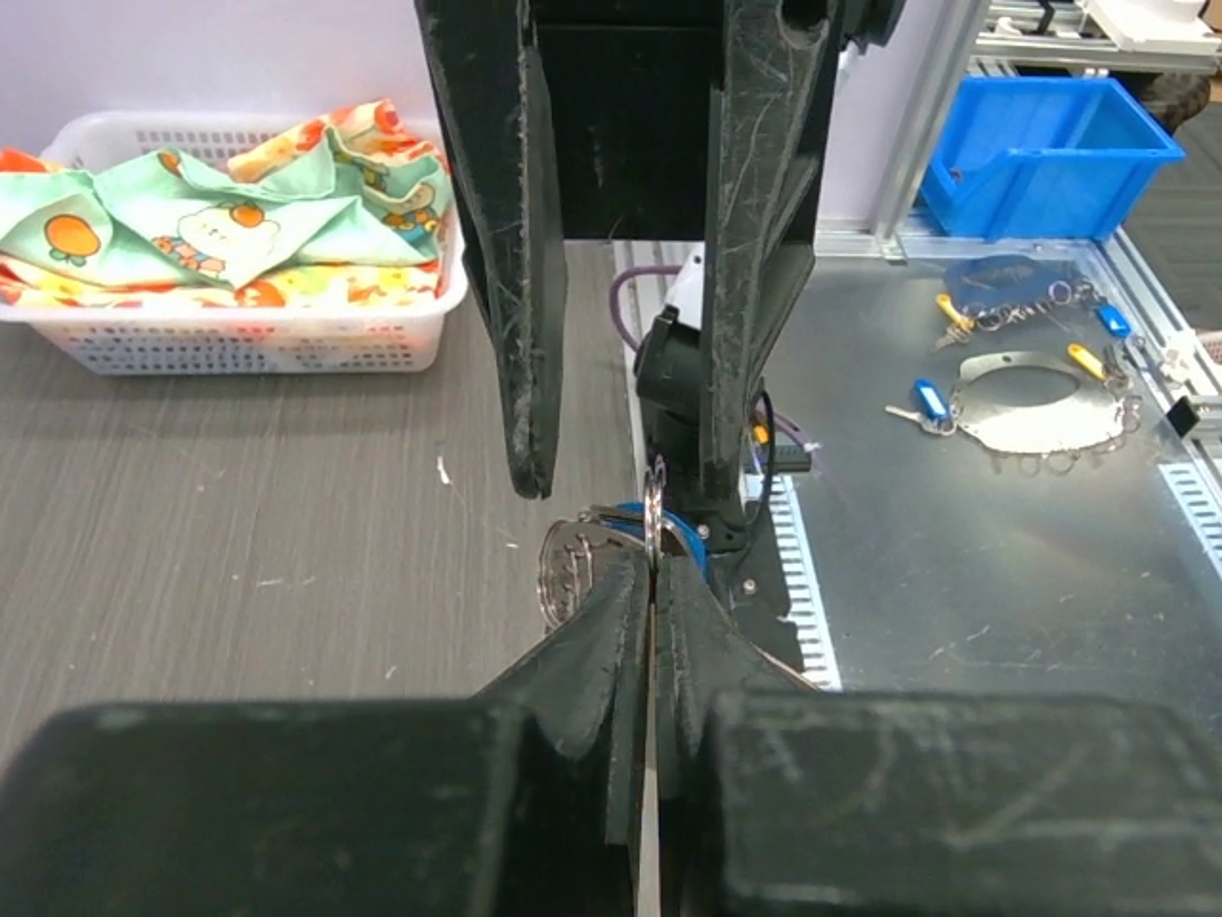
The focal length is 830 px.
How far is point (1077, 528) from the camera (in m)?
0.67
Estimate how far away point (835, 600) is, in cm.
61.1
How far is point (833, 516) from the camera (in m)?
0.66
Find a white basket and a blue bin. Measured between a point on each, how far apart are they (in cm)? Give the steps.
White basket: pixel (168, 339), depth ≈ 63.3 cm
Blue bin: pixel (1051, 153), depth ≈ 81.5 cm
Offset in the image plane ≈ 79.7 cm
Depth offset = 81.5 − 63.3 = 18.2 cm
Distance = √(offset in the image plane² + depth offset²) = √(79.7² + 18.2²) = 81.8 cm
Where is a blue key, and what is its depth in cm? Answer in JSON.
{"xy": [1114, 319], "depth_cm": 83.1}
